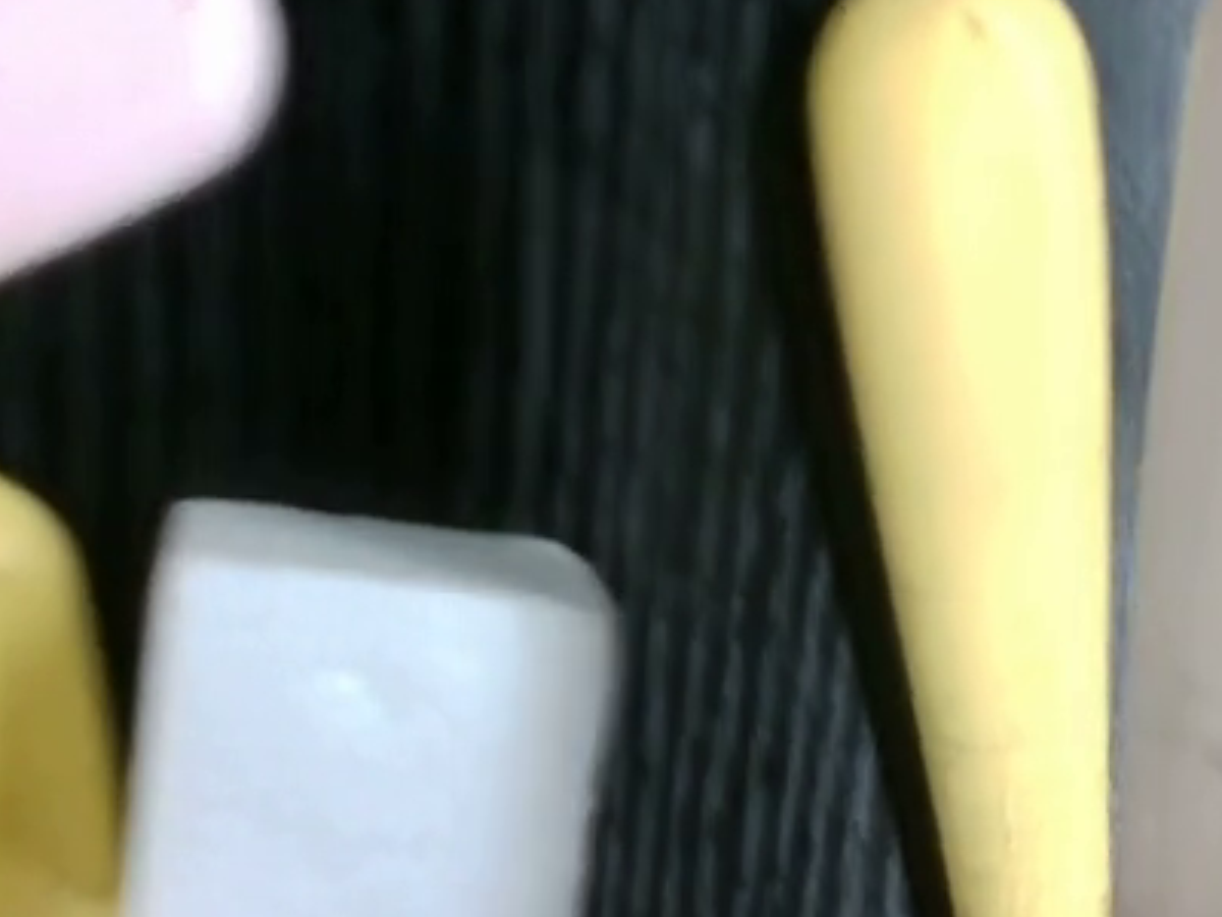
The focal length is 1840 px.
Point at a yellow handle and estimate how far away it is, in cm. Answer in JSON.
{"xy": [957, 157], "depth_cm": 15.0}
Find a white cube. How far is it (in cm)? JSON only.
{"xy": [380, 698], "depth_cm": 13.7}
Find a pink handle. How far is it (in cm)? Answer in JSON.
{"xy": [68, 59], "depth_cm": 13.7}
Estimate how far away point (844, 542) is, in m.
0.165
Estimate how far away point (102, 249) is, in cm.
15.1
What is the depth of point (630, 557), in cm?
16.2
